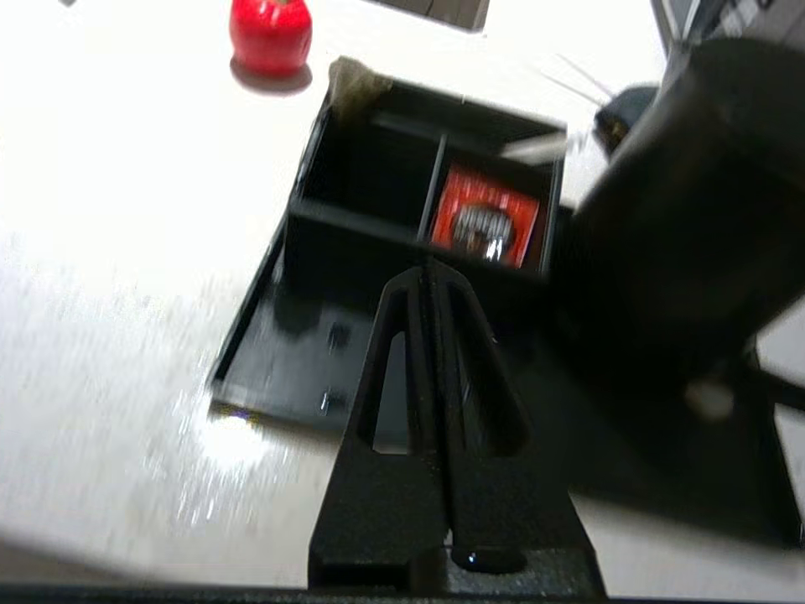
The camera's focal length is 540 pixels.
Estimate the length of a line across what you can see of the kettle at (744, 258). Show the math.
Physical size: about 18.7 cm
Edges: (724, 379), (780, 46)
Size in pixels = sqrt((780 - 724)^2 + (379 - 46)^2) = 338 px
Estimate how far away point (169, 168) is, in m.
0.399
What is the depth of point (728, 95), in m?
0.240
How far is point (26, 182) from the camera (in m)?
0.371
